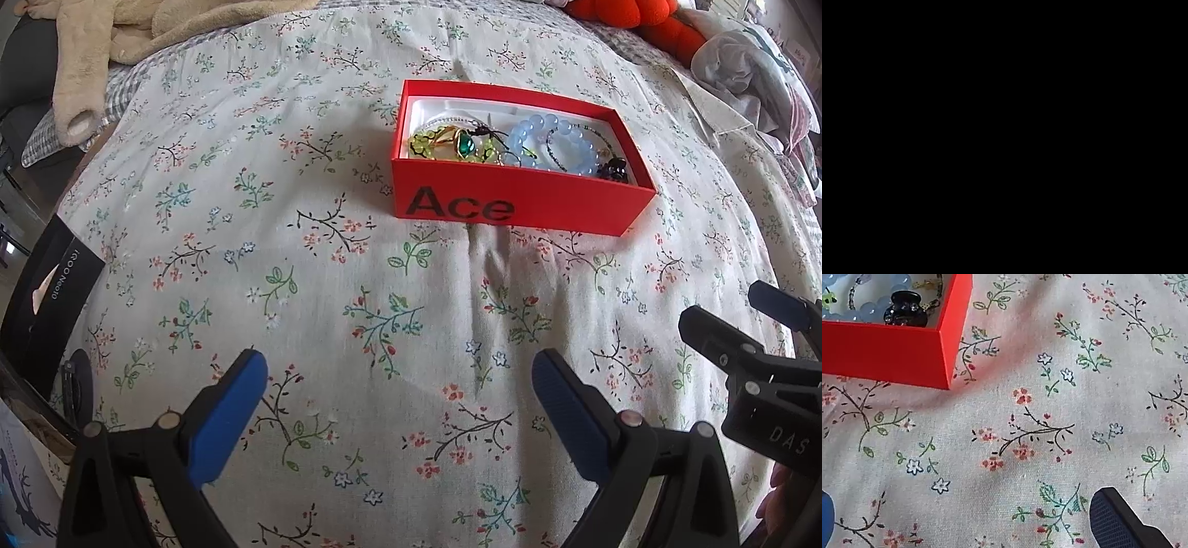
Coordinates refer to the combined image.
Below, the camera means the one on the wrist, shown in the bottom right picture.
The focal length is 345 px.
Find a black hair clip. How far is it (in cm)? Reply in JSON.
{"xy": [904, 307], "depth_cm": 18.0}
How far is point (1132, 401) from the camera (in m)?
0.207
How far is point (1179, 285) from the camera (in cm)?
26.2
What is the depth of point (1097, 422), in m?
0.202
